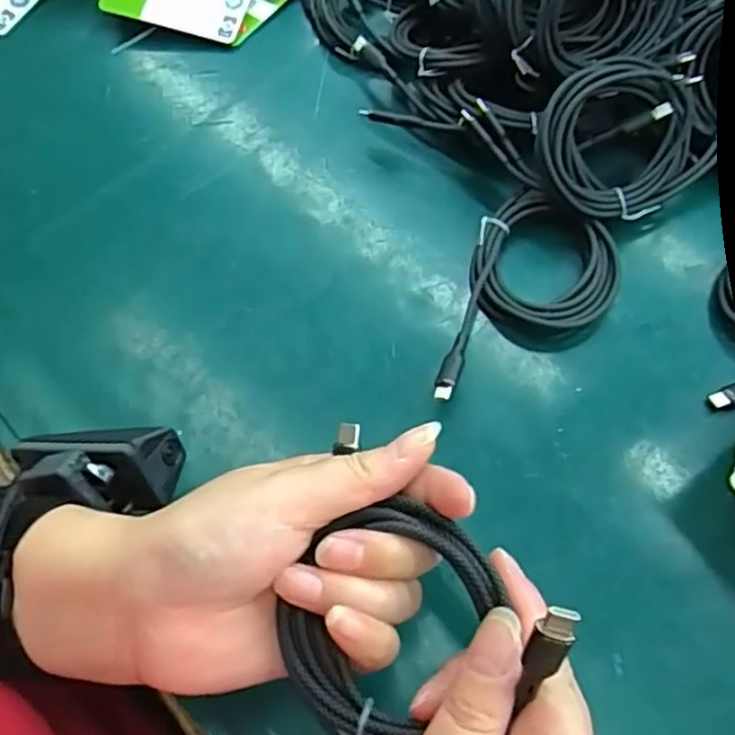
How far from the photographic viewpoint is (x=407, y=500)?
9.22 inches

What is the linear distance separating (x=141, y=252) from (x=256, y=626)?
0.243 metres

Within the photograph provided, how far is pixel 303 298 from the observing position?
0.375m

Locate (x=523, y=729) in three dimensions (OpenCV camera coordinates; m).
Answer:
(0.045, 0.105, 0.196)

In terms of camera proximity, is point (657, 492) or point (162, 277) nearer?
point (657, 492)

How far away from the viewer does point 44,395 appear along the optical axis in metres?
0.360

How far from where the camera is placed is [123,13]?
47.7cm

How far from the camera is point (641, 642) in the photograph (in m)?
0.291

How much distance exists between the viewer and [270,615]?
0.755ft

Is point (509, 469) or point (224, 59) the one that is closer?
point (509, 469)

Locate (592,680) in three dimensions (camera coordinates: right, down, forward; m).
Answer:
(0.095, 0.133, 0.286)

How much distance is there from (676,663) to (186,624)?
20.7cm

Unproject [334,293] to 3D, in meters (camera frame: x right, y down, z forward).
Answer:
(-0.018, -0.041, 0.375)

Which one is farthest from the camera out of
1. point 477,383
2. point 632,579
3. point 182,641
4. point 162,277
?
point 162,277

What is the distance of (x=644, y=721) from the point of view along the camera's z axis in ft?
0.911

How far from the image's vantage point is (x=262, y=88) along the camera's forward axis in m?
0.446

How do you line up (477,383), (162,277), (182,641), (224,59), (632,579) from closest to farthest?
(182,641) < (632,579) < (477,383) < (162,277) < (224,59)

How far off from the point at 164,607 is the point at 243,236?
9.06 inches

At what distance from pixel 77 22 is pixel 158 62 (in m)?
0.086

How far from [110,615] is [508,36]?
0.349m

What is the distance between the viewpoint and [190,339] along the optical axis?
370 millimetres

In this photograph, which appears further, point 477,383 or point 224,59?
point 224,59

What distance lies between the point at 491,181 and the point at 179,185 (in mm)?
188
